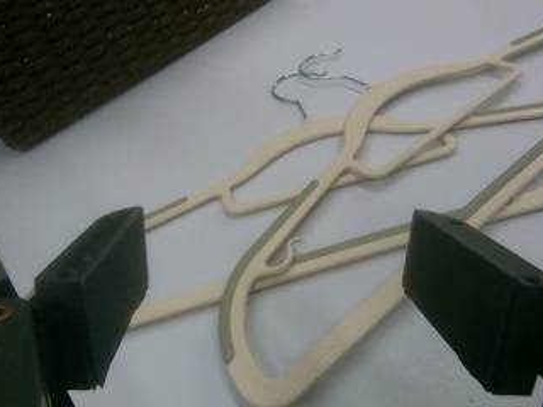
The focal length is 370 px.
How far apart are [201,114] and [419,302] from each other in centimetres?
26.7

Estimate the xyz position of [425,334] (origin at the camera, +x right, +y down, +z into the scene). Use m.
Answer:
(0.069, 0.060, 0.173)

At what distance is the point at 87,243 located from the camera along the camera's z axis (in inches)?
3.06

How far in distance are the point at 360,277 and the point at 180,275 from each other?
10.1cm

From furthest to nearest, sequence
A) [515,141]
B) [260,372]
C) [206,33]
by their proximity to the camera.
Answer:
1. [206,33]
2. [515,141]
3. [260,372]

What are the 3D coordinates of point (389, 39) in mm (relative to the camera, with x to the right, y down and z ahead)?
(110, -155, 356)

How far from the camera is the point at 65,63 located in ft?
1.055

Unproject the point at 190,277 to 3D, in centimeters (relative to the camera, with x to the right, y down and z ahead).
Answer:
(-4.7, 4.3, 21.1)

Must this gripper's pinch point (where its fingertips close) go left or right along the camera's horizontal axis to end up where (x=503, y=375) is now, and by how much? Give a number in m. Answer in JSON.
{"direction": "right", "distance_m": 0.045}

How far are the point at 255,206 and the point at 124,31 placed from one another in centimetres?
24.3

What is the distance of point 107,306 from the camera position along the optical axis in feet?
0.244

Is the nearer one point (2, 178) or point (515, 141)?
point (515, 141)

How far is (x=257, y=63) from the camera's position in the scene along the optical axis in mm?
370

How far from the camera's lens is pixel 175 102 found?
346 millimetres

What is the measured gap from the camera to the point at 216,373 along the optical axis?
0.173m

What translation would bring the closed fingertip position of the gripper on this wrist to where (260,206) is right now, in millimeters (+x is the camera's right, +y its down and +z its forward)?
(-7, -5, 125)

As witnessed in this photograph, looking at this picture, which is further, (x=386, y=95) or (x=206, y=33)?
(x=206, y=33)

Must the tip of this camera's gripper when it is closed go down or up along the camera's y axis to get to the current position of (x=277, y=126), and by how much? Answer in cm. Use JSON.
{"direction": "up", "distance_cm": 6.8}

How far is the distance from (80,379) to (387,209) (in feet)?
0.625

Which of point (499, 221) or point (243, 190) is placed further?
point (243, 190)

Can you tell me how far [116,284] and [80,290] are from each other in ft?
0.050

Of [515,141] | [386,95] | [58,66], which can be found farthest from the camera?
[58,66]

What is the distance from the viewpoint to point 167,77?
15.04 inches

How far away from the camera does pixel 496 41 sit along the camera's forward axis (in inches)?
12.73

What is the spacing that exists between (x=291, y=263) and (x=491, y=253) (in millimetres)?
133

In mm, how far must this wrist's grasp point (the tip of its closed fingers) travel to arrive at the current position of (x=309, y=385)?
89

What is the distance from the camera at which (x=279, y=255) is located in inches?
8.33
